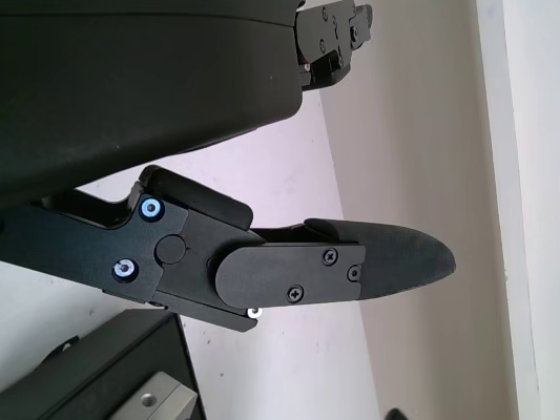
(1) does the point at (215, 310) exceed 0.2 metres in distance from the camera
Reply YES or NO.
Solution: NO
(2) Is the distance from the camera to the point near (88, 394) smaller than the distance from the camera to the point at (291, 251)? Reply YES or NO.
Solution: NO
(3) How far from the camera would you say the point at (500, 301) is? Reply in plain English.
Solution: Looking through the camera, the point at (500, 301) is about 0.495 metres away.
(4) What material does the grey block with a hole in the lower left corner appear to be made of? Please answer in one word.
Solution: Metal
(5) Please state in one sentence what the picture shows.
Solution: The picture shows a close view of a black robotic gripper finger against a pale background.
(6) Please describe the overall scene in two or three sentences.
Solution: Black mechanical parts, including a jointed finger with a rounded tip, extend from the left side of the view. Behind them are pale, plain surfaces, and a dark object with a grey metallic piece appears in the lower left corner.
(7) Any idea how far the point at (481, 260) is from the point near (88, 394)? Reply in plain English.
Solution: The direct distance between the point at (481, 260) and the point near (88, 394) works out to 0.468 metres.
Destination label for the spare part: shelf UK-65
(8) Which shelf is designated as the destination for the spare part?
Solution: The spare part is designated for shelf UK-65.
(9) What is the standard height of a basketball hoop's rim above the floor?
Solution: The rim of a standard basketball hoop is 10 feet, or about 3.05 metres, above the floor.
